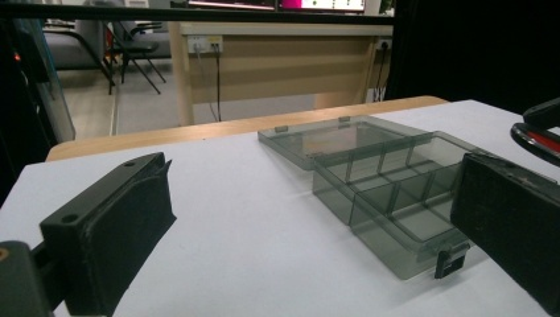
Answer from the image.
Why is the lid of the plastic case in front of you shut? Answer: It isn't shut; it's open.
I'd like to know the distance between the surface at (204,124) and the box at pixel (390,190). A rough figure will do. Answer: That's roughly 35 centimeters.
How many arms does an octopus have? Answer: Eight arms.
Say how far the table at pixel (264,66) is from the surface at (173,185). A rough figure will do. Answer: Best guess: 137 centimeters.
How far does the camera sit from the table at pixel (264,66)? A rough figure will do. Answer: About 157 centimeters from the camera.
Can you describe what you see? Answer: An open, see-through grey plastic case with compartments sits on a white surface between two black gripper fingers, with chairs and a desk in the background.
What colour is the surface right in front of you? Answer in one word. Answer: White
